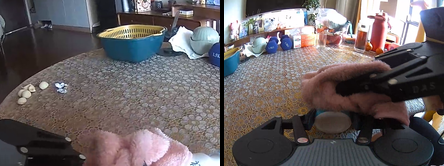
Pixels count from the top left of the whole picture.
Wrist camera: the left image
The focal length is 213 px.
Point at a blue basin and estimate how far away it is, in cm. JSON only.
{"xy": [132, 46], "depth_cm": 52.1}
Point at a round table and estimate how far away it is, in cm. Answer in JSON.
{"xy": [185, 97], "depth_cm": 39.8}
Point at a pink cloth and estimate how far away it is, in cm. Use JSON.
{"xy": [128, 157], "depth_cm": 11.7}
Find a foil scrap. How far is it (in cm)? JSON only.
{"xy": [61, 87], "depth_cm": 48.8}
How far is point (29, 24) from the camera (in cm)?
463.9
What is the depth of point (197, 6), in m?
1.708
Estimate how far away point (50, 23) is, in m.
4.138
